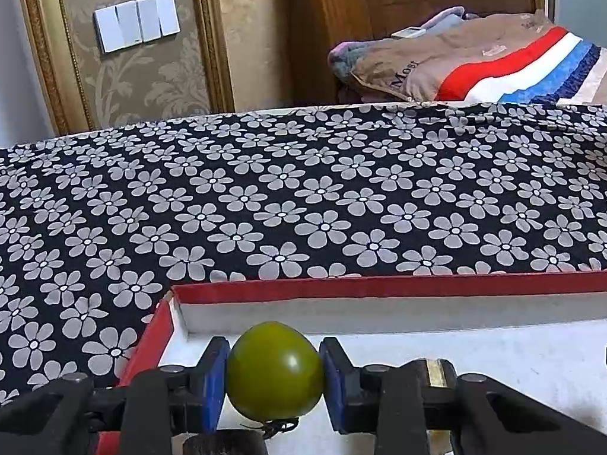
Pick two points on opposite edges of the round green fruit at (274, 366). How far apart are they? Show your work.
Real span ≈ 3.2 cm
Opposite edges: (274, 321), (274, 419)
Apparent span = 419 - 321 = 98 px
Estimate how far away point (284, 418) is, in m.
0.136
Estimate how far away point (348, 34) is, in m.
1.043
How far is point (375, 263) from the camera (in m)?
0.280
